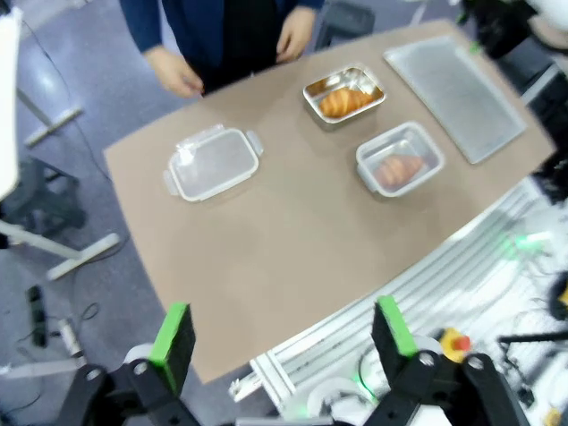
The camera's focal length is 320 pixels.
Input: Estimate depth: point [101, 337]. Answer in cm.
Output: Approximately 139.9 cm.
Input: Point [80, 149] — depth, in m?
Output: Close to 1.716 m.
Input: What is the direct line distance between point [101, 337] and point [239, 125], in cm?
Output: Estimated: 135.4 cm.
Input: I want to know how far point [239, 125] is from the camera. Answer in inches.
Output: Maybe 29.4 in.
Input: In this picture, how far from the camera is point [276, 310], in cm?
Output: Looks like 61.9 cm.
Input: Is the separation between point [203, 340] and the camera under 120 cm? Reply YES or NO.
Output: YES.
